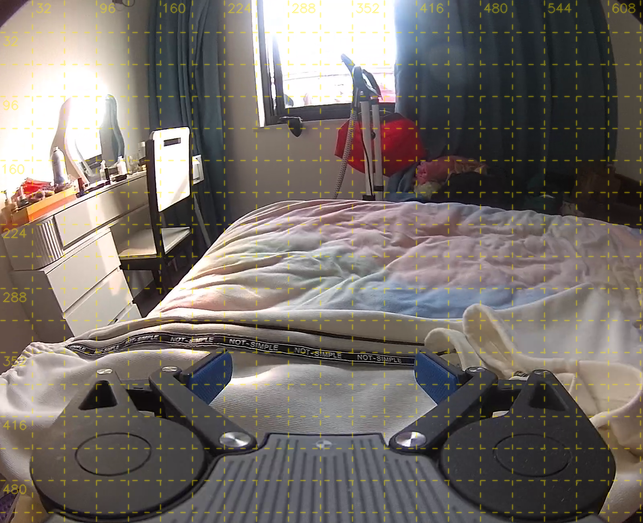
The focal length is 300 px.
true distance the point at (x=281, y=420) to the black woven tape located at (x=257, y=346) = 7 centimetres
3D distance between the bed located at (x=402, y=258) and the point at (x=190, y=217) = 135 centimetres
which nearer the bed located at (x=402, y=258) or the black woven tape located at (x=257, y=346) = the black woven tape
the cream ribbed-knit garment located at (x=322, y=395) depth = 22 centimetres
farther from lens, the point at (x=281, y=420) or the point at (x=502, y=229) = the point at (x=502, y=229)
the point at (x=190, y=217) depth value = 147 centimetres
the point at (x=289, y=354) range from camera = 25 centimetres
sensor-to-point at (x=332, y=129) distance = 154 centimetres
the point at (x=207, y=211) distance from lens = 177 centimetres
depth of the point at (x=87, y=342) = 24 centimetres
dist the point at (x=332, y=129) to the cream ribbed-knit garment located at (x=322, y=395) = 162 centimetres
